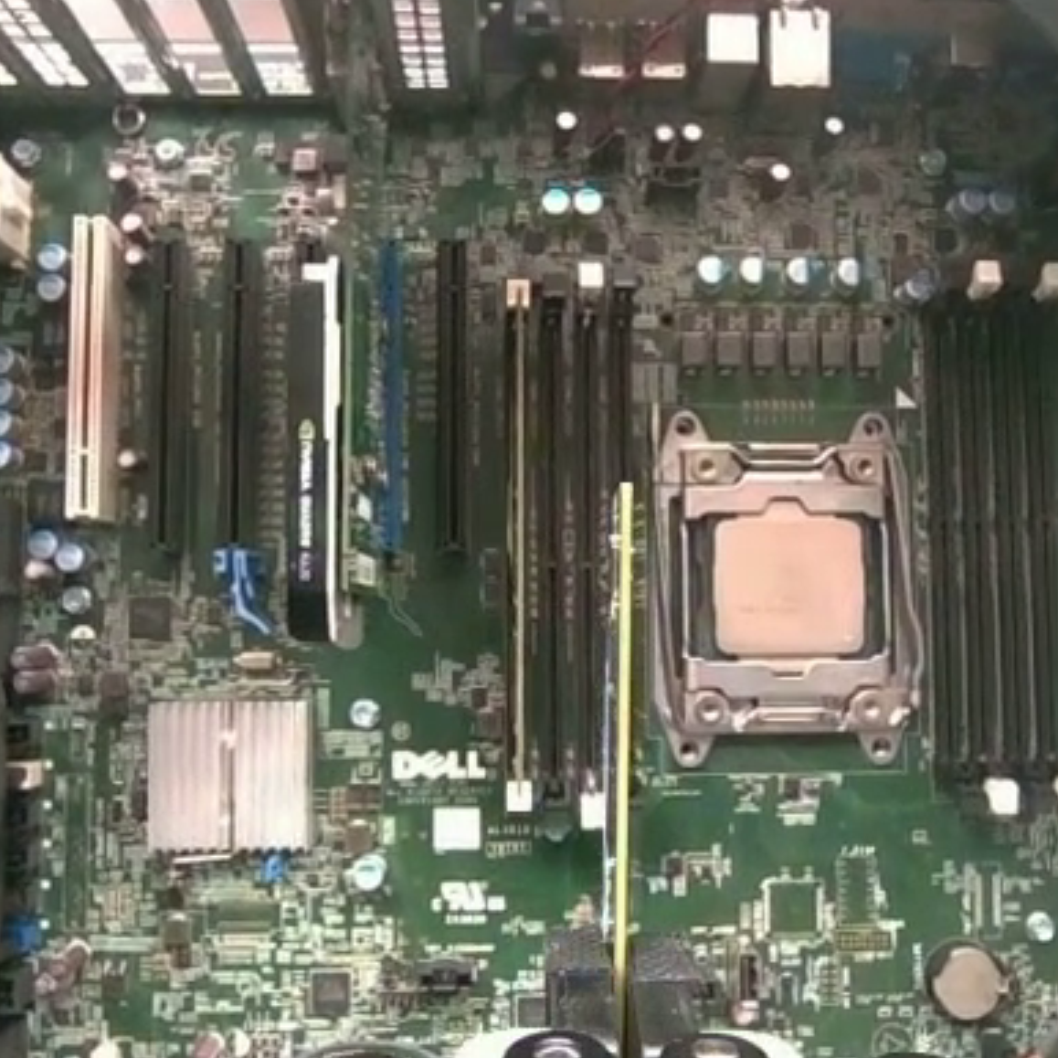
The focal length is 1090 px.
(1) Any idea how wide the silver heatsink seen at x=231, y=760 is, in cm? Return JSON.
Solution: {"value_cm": 4}
